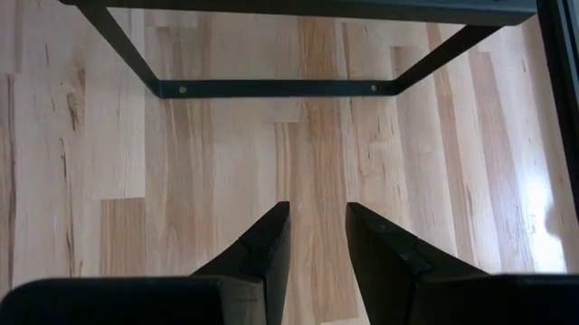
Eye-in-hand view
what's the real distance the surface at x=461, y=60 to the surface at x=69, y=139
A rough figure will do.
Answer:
Close to 36 centimetres.
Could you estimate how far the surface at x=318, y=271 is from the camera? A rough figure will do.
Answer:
The depth is 25 centimetres.
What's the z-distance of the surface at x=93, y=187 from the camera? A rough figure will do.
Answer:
The surface at x=93, y=187 sits about 22 centimetres away.
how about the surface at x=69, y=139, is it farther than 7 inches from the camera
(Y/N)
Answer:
Y
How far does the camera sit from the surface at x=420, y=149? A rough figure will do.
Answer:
The camera is 28 centimetres from the surface at x=420, y=149.
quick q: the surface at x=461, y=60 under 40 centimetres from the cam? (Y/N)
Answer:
Y
